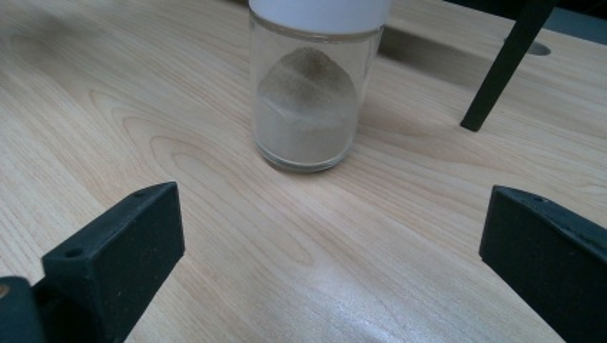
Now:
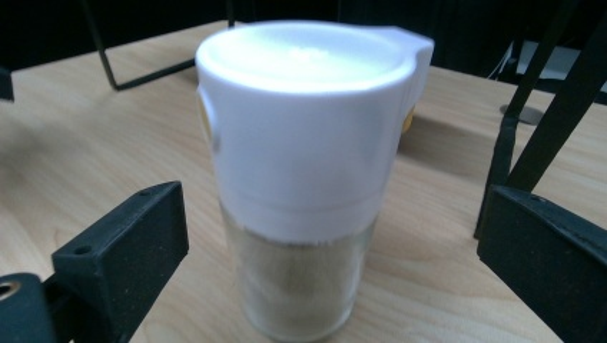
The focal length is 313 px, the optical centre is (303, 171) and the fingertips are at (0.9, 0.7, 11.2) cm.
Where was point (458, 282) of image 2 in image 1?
[441, 152]
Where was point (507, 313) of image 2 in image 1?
[478, 174]
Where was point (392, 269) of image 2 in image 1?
[386, 138]
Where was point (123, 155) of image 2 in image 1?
[145, 43]
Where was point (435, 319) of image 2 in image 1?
[418, 172]
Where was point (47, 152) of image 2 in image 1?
[74, 35]
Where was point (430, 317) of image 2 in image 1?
[413, 171]
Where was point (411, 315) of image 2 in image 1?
[398, 168]
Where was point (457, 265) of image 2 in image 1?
[442, 141]
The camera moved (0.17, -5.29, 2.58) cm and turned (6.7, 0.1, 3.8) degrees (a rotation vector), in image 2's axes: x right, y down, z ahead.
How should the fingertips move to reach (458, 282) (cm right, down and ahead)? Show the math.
In image 1: (441, 152)
Lens distortion: small
With the camera's turn undone = (441, 152) rotated by (-6.7, -0.1, -3.8) degrees = (440, 180)
Shift in y = 180 − 282 = -102 px
Pixels from centre = 180 − 171 = 9 px
Depth = (focal length × move down − pixels from centre × move ahead) ÷ shift = (313 × (-5.29) − 9 × 2.58) ÷ (-102) = (-1655.77 − 23.22) ÷ (-102) = -1678.99 ÷ (-102) = 16.5 cm
Right of the camera = (x − centre x) × depth ÷ focal length = (458 − 303) × 16.5 ÷ 313 = 8.2 cm
Down from the camera = (y − centre y) × depth ÷ focal length = (282 − 171) × 16.5 ÷ 313 = 5.9 cm
From the fingertips = (right, down, depth) − fingertips = (8.2, 5.9, 16.5) − (0.9, 0.7, 11.2) = (7.3, 5.2, 5.3) cm
Between the fingers? no
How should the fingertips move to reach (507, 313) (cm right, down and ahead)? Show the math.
In image 1: (478, 174)
Lens distortion: small
With the camera's turn undone = (478, 174) rotated by (-6.7, -0.1, -3.8) degrees = (479, 199)
Shift in y = 199 − 313 = -114 px
Pixels from centre = 199 − 171 = 28 px
Depth = (focal length × move down − pixels from centre × move ahead) ÷ shift = (313 × (-5.29) − 28 × 2.58) ÷ (-114) = (-1655.77 − 72.24) ÷ (-114) = -1728.01 ÷ (-114) = 15.2 cm
Right of the camera ≈ 10.1 cm
Down from the camera ≈ 7.0 cm
From the fingertips = (right, down, depth) − fingertips = (10.1, 7.0, 15.2) − (0.9, 0.7, 11.2) = (9.2, 6.3, 4.0) cm
Between the fingers? no
